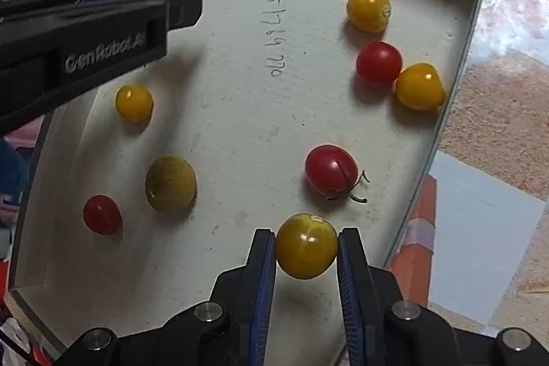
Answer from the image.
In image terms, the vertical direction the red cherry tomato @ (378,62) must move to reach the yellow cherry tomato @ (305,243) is down.
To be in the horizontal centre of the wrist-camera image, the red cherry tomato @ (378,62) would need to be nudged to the left.
